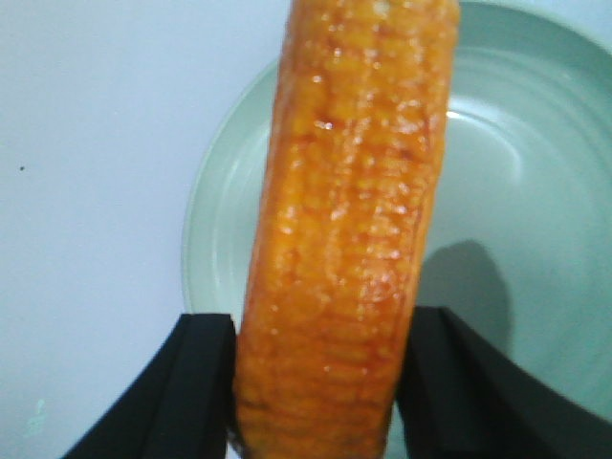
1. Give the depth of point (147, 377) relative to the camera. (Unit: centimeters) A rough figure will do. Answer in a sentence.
The distance from the camera to point (147, 377) is 9 cm.
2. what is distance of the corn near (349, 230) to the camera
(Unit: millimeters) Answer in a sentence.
From the lens, the corn near (349, 230) is about 90 mm away.
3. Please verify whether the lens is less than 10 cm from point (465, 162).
No
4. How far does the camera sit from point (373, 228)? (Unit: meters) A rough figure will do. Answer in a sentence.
Point (373, 228) sits 0.09 m from the camera.
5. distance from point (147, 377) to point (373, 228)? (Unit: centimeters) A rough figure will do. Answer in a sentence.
The distance from point (147, 377) to point (373, 228) is 5 cm.
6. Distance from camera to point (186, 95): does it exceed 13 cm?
Yes
